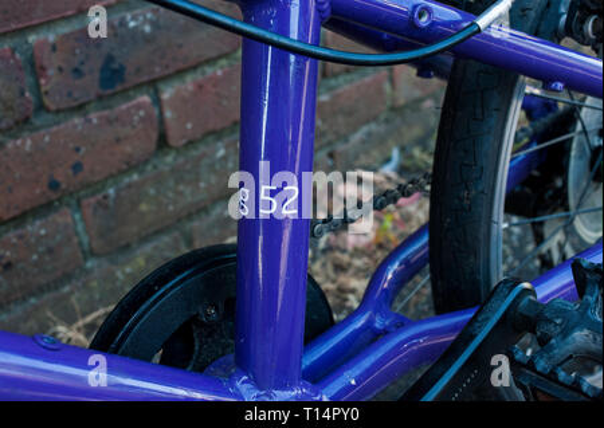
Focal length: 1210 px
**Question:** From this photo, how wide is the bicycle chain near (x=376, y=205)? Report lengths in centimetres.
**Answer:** I'd say 1 centimetre.

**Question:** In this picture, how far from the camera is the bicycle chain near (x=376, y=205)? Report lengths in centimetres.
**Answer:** Maybe 84 centimetres.

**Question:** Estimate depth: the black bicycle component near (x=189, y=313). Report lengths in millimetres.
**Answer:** I'd say 750 millimetres.

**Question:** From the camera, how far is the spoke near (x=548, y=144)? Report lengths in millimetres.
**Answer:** Maybe 902 millimetres.

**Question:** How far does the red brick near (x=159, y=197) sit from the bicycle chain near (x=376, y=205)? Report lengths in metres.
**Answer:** It's about 0.27 metres.

